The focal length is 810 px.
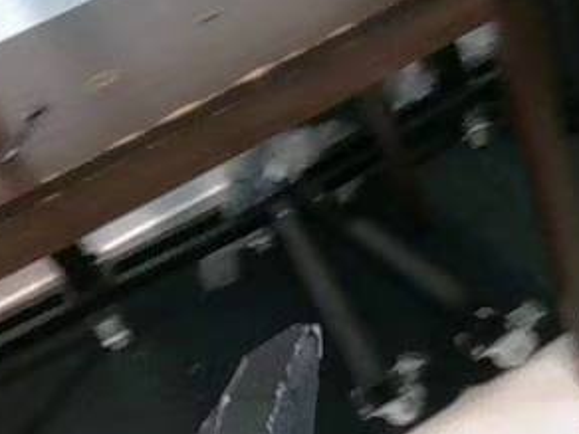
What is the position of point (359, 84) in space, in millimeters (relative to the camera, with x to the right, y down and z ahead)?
(70, -130, 794)

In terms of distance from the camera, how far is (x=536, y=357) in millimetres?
1175

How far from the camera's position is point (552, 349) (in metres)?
1.173

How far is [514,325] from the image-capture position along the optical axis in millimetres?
1140

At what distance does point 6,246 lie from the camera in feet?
2.426

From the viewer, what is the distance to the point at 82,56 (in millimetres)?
1004

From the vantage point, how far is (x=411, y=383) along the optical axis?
1.144 metres

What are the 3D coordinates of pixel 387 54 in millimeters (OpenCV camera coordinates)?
(97, -159, 789)

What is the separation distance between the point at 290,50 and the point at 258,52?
0.039m

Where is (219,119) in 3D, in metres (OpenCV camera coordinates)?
(-0.063, -0.088, 0.757)

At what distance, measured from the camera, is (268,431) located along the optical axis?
0.276 ft

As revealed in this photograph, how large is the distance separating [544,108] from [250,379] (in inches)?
32.90

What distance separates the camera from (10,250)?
74.1cm

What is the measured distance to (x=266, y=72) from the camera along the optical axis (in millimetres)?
756
